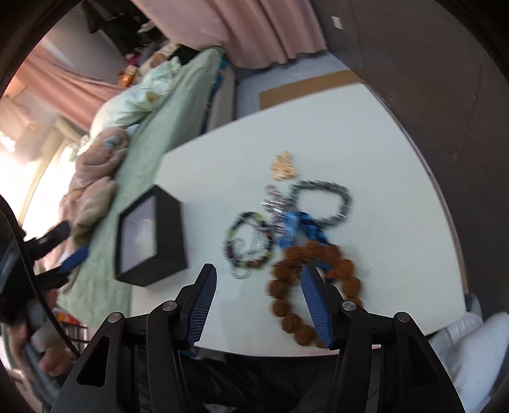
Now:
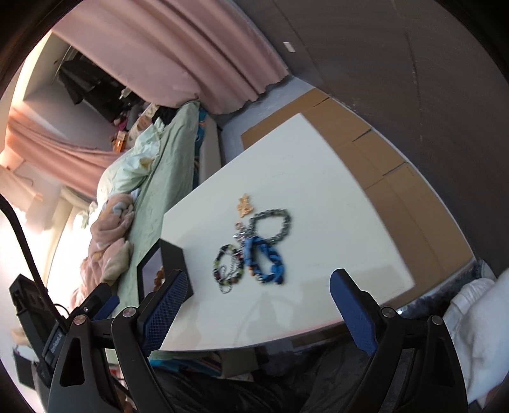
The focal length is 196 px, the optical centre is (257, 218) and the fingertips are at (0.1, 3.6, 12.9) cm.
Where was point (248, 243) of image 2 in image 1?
[295, 219]
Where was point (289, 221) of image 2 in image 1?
[349, 204]
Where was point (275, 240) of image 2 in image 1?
[327, 225]
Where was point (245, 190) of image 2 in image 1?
[285, 148]
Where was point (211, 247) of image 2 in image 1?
[221, 208]
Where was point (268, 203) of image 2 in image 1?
[315, 173]
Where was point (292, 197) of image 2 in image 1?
[351, 175]
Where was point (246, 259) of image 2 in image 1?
[284, 240]
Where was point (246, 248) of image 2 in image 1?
[290, 226]
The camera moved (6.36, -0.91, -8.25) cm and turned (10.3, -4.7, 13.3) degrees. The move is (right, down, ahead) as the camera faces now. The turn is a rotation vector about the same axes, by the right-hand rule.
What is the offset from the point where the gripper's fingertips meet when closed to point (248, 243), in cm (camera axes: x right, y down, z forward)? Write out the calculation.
Match in image 1: (295, 219)
Lens distortion: small
Without the rotation = (295, 219) rotated by (-10.3, 4.7, -13.3) degrees = (316, 244)
Disparity in x = 316 - 248 = 68 px
Pixels from centre = 316 - 257 = 59 px
Depth = (focal length * move right - pixels from centre * move ahead) / disparity = (196 * 6.36 - 59 * (-8.25)) / 68 = (1246.56 - (-486.75)) / 68 = 1733.31 / 68 = 25.5 cm
Right of the camera = (x - centre x) * depth / focal length = (248 - 257) * 25.5 / 196 = -1.2 cm
Down from the camera = (y - centre y) * depth / focal length = (243 - 218) * 25.5 / 196 = 3.3 cm
Offset = (right, down, depth) - fingertips = (-1.2, 3.3, 25.5) - (0.1, 3.6, 12.9) = (-1.3, -0.3, 12.6) cm
Between the fingers? no
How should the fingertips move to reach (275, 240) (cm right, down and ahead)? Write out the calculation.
Match in image 1: (327, 225)
Lens distortion: small
Without the rotation = (327, 225) rotated by (-10.3, 4.7, -13.3) degrees = (351, 242)
Disparity in x = 351 - 275 = 76 px
Pixels from centre = 351 - 257 = 94 px
Depth = (focal length * move right - pixels from centre * move ahead) / disparity = (196 * 6.36 - 94 * (-8.25)) / 76 = (1246.56 - (-775.5)) / 76 = 2022.06 / 76 = 26.6 cm
Right of the camera = (x - centre x) * depth / focal length = (275 - 257) * 26.6 / 196 = 2.4 cm
Down from the camera = (y - centre y) * depth / focal length = (240 - 218) * 26.6 / 196 = 3.0 cm
Offset = (right, down, depth) - fingertips = (2.4, 3.0, 26.6) - (0.1, 3.6, 12.9) = (2.3, -0.6, 13.7) cm
Between the fingers? no
